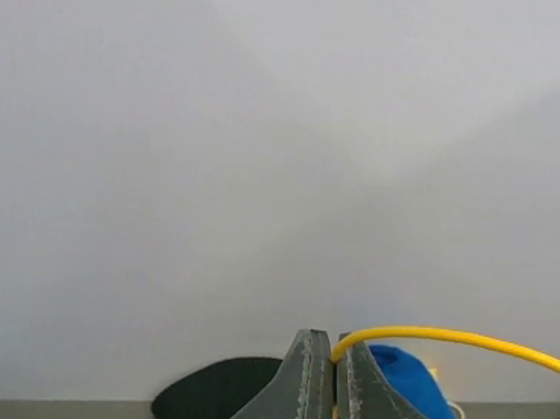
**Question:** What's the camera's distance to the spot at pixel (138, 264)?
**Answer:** 72 cm

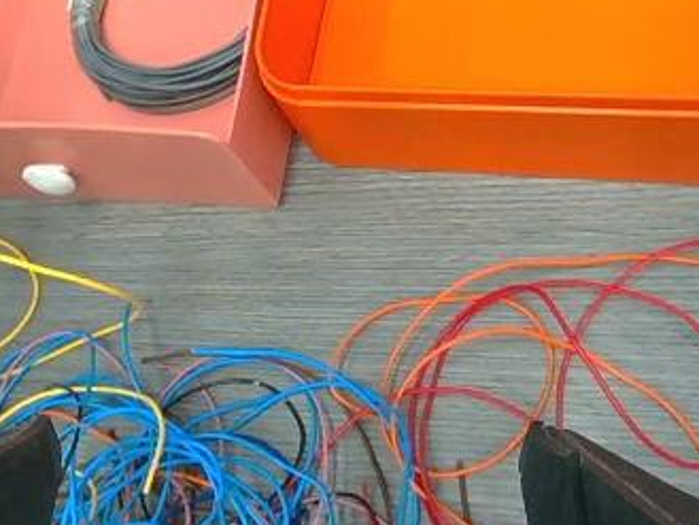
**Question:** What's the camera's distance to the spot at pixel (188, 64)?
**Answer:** 37 cm

